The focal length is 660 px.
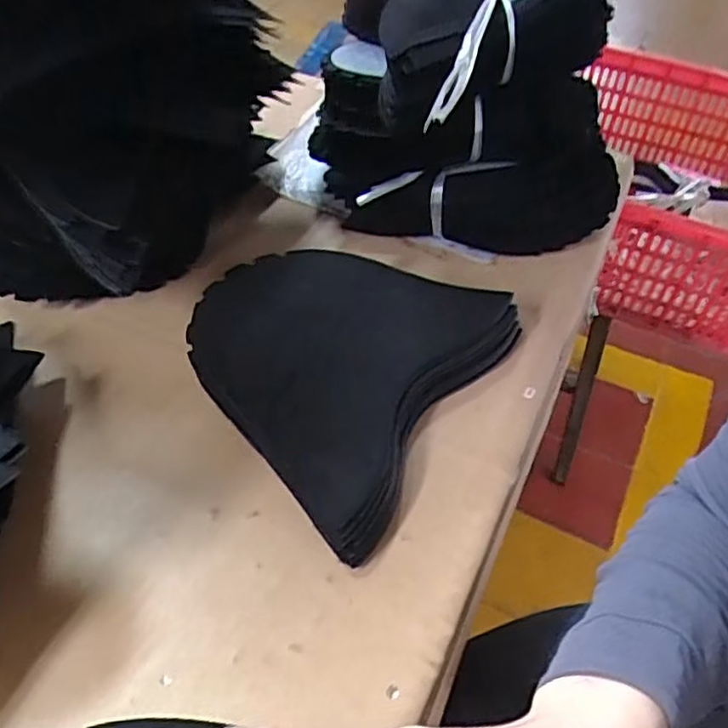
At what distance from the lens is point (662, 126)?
1064 millimetres

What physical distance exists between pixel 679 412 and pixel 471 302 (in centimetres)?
107.4

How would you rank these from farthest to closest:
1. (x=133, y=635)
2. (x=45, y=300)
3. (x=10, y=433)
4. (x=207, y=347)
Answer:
(x=45, y=300), (x=207, y=347), (x=133, y=635), (x=10, y=433)

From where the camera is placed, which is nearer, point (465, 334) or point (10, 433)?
point (10, 433)

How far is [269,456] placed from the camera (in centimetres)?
47.8

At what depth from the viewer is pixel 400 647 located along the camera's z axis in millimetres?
421

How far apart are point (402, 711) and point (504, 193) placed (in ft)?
1.419

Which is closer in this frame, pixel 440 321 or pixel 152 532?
pixel 152 532

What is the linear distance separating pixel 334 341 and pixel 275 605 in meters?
0.201

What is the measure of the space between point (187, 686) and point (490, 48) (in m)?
0.493

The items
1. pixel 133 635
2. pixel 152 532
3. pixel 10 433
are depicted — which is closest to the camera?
pixel 10 433

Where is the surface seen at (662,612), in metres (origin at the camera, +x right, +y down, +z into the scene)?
(0.144, 0.120, 0.320)

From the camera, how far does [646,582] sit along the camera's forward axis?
1.095 ft

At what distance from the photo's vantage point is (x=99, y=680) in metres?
0.406

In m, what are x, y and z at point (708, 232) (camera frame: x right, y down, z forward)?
(0.401, -0.153, 0.772)

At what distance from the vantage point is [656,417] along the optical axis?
1.422m

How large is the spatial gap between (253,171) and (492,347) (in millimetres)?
320

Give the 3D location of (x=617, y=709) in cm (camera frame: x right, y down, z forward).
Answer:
(9.8, 13.4, 25.8)

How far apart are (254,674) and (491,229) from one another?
42.7cm

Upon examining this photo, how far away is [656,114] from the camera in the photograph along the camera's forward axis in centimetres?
104.9

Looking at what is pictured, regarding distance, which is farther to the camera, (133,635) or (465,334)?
(465,334)

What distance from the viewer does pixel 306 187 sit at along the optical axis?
0.725 meters

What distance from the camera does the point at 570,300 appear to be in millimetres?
610
